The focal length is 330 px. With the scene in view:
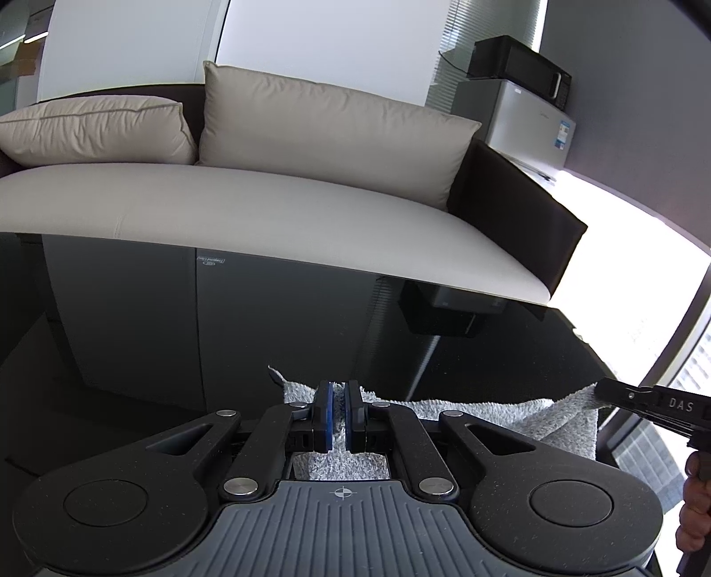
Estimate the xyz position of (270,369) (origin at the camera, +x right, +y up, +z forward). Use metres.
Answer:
(-0.057, -0.049, 0.266)

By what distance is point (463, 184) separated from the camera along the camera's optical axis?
1202 mm

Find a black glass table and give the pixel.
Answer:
(222,333)

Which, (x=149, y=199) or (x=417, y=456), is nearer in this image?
(x=417, y=456)

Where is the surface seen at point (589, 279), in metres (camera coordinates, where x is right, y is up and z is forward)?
(1.094, 0.136, 1.146)

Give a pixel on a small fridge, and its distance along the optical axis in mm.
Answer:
(529, 111), 1094 mm

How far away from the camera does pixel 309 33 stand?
3.303 ft

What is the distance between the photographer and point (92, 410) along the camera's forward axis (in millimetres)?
187

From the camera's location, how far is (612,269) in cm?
101.3

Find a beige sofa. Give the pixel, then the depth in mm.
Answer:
[267,209], 698 mm

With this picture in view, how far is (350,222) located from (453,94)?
1.40m

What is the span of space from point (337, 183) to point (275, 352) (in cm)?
91.0

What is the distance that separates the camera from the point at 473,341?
36.3cm

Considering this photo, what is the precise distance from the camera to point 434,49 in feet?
3.46

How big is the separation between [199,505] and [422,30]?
1.60 m

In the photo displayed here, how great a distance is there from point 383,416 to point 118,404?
0.21 m

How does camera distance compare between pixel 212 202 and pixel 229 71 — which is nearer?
pixel 212 202

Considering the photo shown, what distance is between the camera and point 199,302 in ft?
1.05

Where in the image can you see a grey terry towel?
(489, 411)

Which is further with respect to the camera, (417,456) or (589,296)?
(589,296)

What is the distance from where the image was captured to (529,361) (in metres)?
0.36
